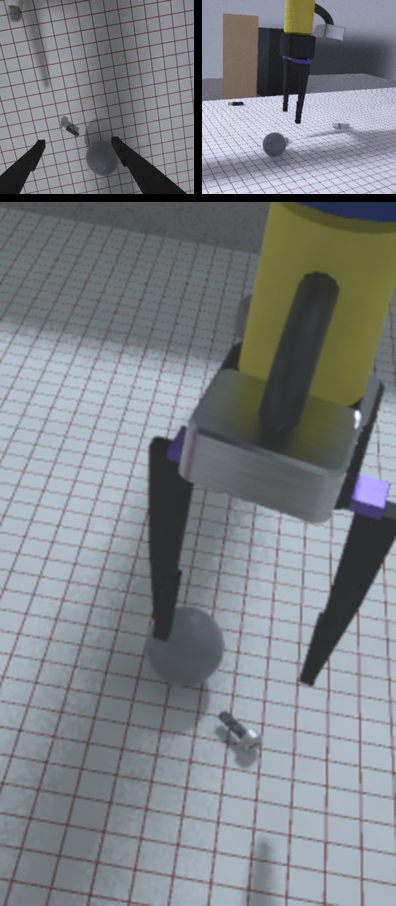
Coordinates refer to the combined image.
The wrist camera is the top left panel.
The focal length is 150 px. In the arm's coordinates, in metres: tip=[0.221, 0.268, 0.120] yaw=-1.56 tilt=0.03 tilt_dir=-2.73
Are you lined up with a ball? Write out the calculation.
Ball: pixel (102, 158)
Spot straight below the gripper: (77, 124)
Gap right in the picture: about 0.026 m
Gap up in the picture: about -0.028 m
Picture right, in the arm's axes = (cos(yaw), sin(yaw)) = (cos(-1.56), sin(-1.56)) = (0.011, -1.000)
Picture up, in the arm's axes = (-sin(yaw), cos(yaw)) = (1.000, 0.011)
Move = gap right * picture right + gap up * picture up = 0.026 * (0.011, -1.000) + (-0.028) * (1.000, 0.011) = (-0.028, -0.026) m
Target = tip + move = (0.221, 0.268) + (-0.028, -0.026) = (0.193, 0.242) m
Distance to move = sqrt((-0.028)^2 + (-0.026)^2) = 0.038 m
Lined up (within 0.02 m)? 0.038 >= 0.02, so no
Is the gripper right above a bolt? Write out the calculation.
Bolt: pixel (69, 129)
Spot straight below the gripper: (77, 124)
Gap right in the picture: about -0.011 m
Gap up in the picture: about -0.005 m
Picture right, in the arm's axes = (cos(yaw), sin(yaw)) = (cos(-1.56), sin(-1.56)) = (0.011, -1.000)
Picture up, in the arm's axes = (-sin(yaw), cos(yaw)) = (1.000, 0.011)
Move = gap right * picture right + gap up * picture up = -0.011 * (0.011, -1.000) + (-0.005) * (1.000, 0.011) = (-0.005, 0.011) m
Target = tip + move = (0.221, 0.268) + (-0.005, 0.011) = (0.216, 0.279) m
Distance to move = sqrt((-0.005)^2 + 0.011^2) = 0.012 m
Lined up (within 0.02 m)? 0.012 < 0.02, so yes
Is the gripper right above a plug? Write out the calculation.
Plug: pixel (14, 10)
Spot straight below the gripper: (77, 124)
Gap right in the picture: about -0.066 m
Gap up in the picture: about 0.138 m
Picture right, in the arm's axes = (cos(yaw), sin(yaw)) = (cos(-1.56), sin(-1.56)) = (0.011, -1.000)
Picture up, in the arm's axes = (-sin(yaw), cos(yaw)) = (1.000, 0.011)
Move = gap right * picture right + gap up * picture up = -0.066 * (0.011, -1.000) + 0.138 * (1.000, 0.011) = (0.137, 0.068) m
Target = tip + move = (0.221, 0.268) + (0.137, 0.068) = (0.358, 0.336) m
Distance to move = sqrt(0.137^2 + 0.068^2) = 0.153 m
Lined up (within 0.02 m)? 0.153 >= 0.02, so no
